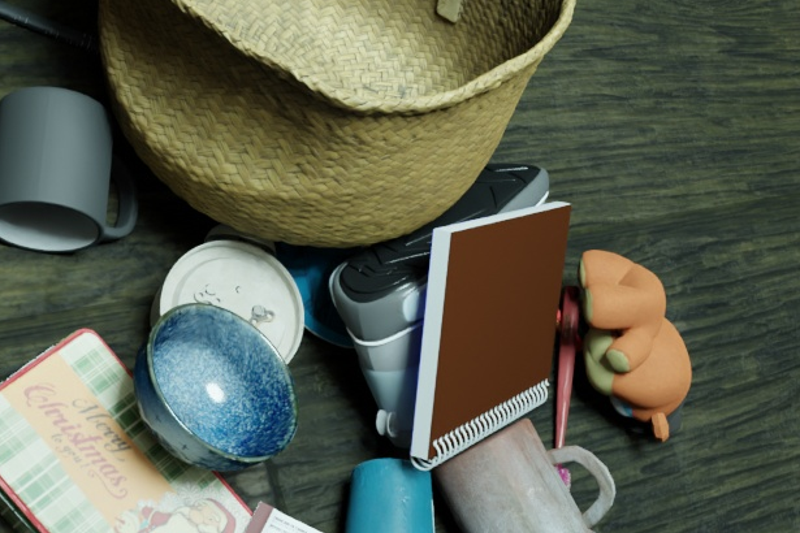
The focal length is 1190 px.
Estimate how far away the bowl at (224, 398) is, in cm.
77.0
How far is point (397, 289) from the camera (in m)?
0.90
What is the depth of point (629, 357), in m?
0.97
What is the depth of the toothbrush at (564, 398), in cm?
101.2
